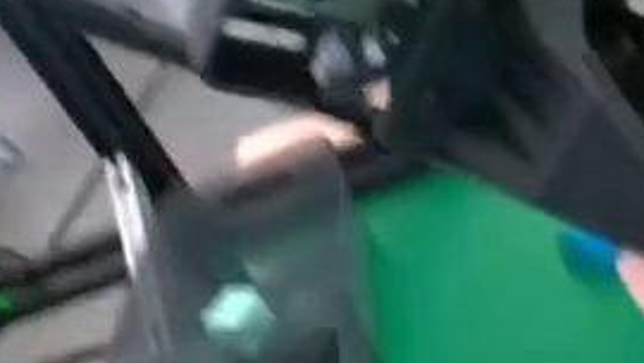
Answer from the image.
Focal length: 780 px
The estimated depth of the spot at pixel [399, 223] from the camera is 55.9 centimeters.
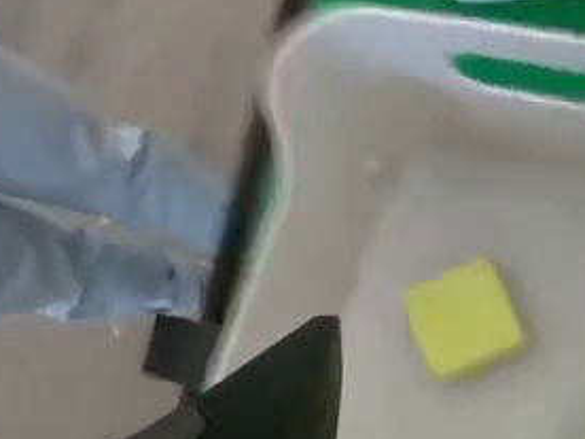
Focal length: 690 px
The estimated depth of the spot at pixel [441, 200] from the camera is 23.1 centimeters.
